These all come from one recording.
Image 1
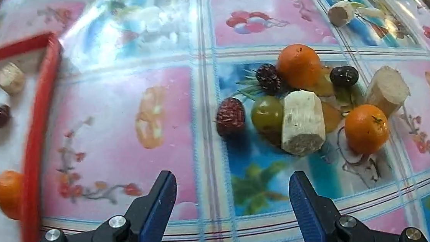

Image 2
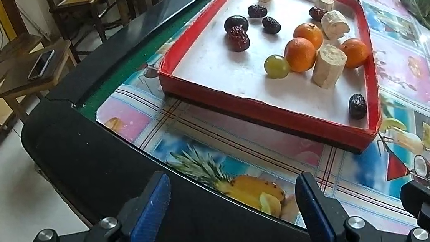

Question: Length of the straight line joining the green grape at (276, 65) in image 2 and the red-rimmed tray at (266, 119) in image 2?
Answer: Roughly 2.4 inches in a straight line.

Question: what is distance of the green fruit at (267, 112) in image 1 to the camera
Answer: 6.2 inches from the camera.

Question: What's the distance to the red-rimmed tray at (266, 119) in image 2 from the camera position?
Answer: It's 7.7 inches away.

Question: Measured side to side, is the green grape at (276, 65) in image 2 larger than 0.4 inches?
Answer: Yes.

